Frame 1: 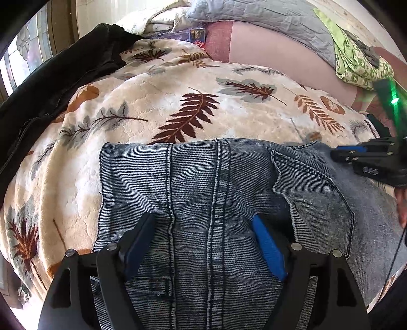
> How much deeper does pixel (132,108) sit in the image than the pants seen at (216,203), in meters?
Pixel (132,108) sits deeper in the scene than the pants seen at (216,203), by 0.090 meters.
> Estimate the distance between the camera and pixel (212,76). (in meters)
Pixel (212,76) appears at a camera distance of 0.319 meters.
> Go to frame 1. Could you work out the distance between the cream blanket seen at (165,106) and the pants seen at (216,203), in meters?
From the cream blanket seen at (165,106) to the pants seen at (216,203) it is 0.178 meters.
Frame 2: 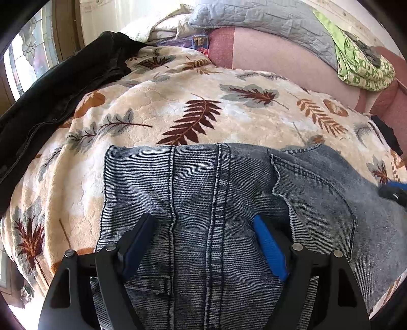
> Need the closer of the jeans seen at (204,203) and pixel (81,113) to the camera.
Between the jeans seen at (204,203) and pixel (81,113), the lens is nearest to the jeans seen at (204,203).
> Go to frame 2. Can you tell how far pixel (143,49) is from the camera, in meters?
The camera sees pixel (143,49) at a depth of 0.448 meters.
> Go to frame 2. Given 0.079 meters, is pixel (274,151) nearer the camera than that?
No
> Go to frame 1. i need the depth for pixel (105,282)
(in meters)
Relative to the camera, pixel (105,282) sits at a depth of 0.043 meters.
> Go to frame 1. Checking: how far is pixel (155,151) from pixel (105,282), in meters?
The segment joining pixel (155,151) and pixel (105,282) has a length of 0.098 meters.
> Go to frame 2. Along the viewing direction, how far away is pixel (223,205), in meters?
Measured from the camera, pixel (223,205) is 0.107 meters away.
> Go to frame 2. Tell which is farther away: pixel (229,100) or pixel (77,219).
Comparing pixel (229,100) with pixel (77,219), the object at greater depth is pixel (229,100).
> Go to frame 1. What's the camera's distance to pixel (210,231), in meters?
From where the picture was taken, pixel (210,231) is about 0.102 meters away.
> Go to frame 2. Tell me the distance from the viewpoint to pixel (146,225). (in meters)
The photo places pixel (146,225) at a depth of 0.092 meters.
